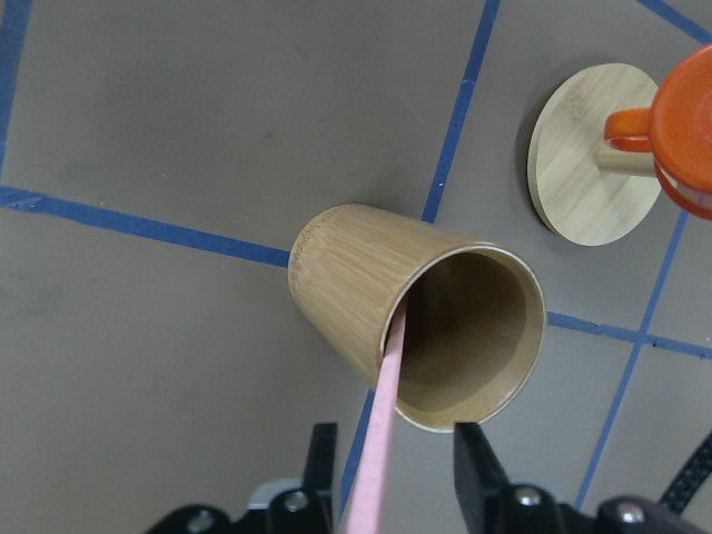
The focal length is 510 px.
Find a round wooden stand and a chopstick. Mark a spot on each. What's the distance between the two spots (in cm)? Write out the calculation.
Round wooden stand: pixel (579, 156), depth: about 35.6 cm
Chopstick: pixel (384, 413), depth: about 16.0 cm
Gap in the image plane: about 18.8 cm
Depth gap = 35.6 - 16.0 = 19.6 cm
Distance = sqrt(gap in the image plane^2 + depth gap^2) = sqrt(18.8^2 + 19.6^2) = 27.2 cm
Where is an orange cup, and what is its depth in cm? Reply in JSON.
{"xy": [684, 134], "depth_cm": 21.8}
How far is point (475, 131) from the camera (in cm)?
33.4
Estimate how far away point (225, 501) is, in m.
0.326
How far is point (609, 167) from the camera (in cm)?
35.8
